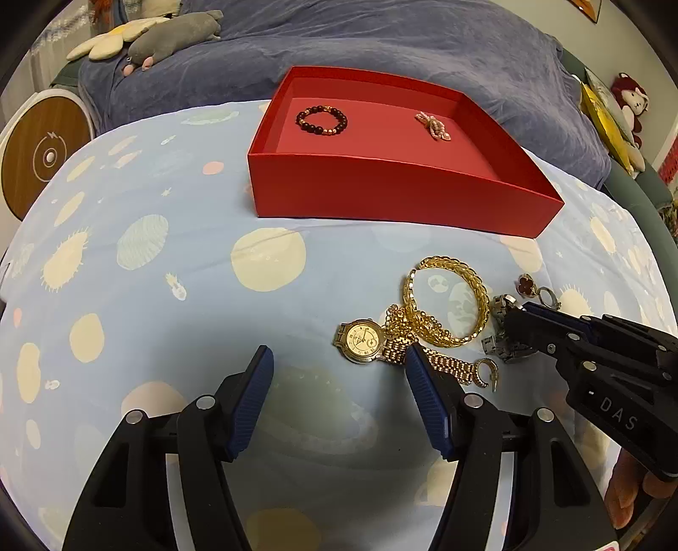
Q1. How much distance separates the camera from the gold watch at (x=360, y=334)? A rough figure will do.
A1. Roughly 0.13 metres.

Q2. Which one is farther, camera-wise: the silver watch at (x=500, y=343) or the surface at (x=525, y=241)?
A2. the surface at (x=525, y=241)

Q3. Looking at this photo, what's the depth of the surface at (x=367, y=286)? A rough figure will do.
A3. That's 0.15 metres.

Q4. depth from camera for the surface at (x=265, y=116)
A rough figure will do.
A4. Estimated at 0.15 metres.

